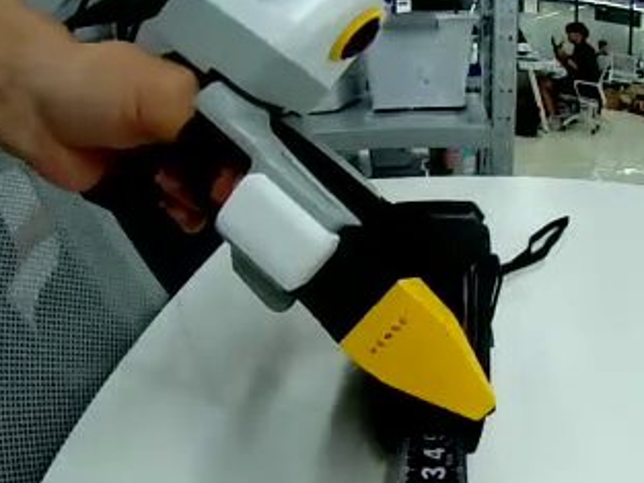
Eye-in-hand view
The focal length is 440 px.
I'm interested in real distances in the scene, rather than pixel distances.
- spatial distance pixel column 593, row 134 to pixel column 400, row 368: 178.9 in.
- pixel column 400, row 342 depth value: 4.9 in.
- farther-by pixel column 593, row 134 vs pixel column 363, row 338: 139.1 in.
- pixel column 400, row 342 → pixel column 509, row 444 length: 3.2 in.
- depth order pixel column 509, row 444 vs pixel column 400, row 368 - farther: Pixel column 509, row 444.
